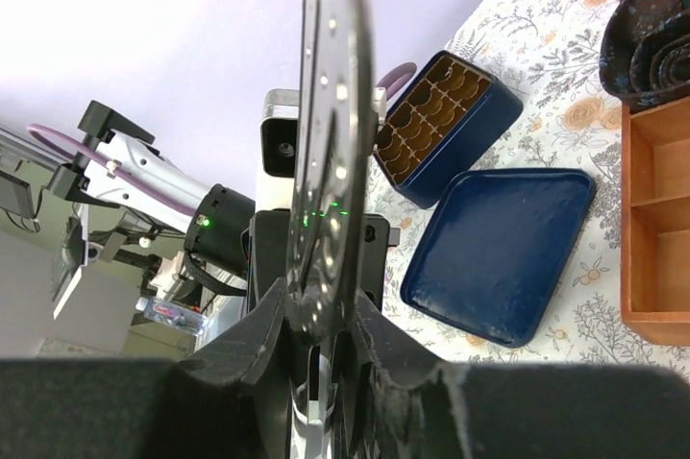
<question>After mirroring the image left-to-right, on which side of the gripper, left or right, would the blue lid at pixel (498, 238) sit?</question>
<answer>left</answer>
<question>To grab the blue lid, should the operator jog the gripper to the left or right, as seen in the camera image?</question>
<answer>right</answer>
